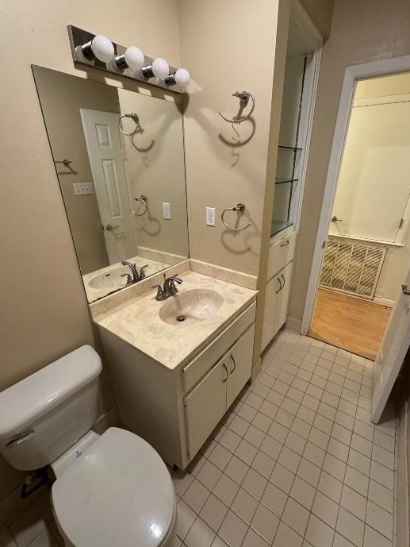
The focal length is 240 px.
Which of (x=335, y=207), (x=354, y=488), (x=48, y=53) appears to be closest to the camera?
(x=48, y=53)

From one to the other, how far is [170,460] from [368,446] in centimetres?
112

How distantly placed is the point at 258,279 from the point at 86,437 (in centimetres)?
114

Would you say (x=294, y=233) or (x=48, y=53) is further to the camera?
(x=294, y=233)

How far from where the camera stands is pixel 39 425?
0.93 m

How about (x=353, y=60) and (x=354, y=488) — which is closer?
(x=354, y=488)

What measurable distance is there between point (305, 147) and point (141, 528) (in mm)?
2179

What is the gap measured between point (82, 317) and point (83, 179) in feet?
2.10

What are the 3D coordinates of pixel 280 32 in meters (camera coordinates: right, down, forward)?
(0.32, -1.01, 0.98)

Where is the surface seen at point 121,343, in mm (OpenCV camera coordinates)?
(-378, 316, 1129)

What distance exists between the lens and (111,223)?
1.26 m

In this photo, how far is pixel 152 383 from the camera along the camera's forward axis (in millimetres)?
1086

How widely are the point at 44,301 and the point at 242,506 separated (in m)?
1.31

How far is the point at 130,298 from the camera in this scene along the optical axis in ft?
4.51

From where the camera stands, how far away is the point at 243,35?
104 cm

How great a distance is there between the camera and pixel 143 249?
145cm

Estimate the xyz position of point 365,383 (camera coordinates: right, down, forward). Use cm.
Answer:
(119, 81, 178)

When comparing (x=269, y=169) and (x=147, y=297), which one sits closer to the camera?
(x=269, y=169)

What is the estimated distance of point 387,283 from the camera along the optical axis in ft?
8.72

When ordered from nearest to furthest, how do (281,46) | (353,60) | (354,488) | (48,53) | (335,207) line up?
(48,53) → (281,46) → (354,488) → (353,60) → (335,207)

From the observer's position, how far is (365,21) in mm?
1350

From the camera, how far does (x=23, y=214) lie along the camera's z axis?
908mm

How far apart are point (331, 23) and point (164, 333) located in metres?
2.07
